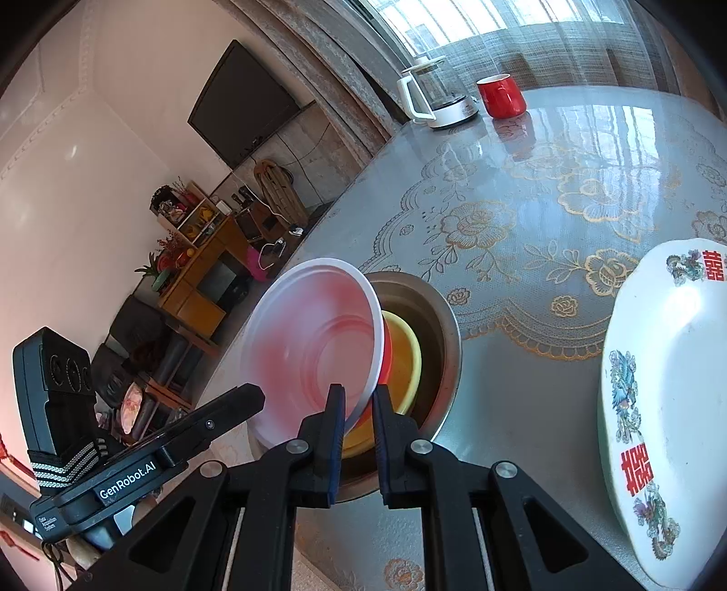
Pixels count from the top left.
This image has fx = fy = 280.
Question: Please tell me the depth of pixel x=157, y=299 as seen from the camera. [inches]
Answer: 92.1 inches

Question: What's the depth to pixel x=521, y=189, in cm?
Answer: 26.1 centimeters

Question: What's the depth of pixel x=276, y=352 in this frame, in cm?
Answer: 19.9 centimeters

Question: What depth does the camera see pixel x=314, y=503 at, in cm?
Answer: 6.8 centimeters

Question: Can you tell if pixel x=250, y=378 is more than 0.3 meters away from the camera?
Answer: no

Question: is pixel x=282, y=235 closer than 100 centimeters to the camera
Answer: no

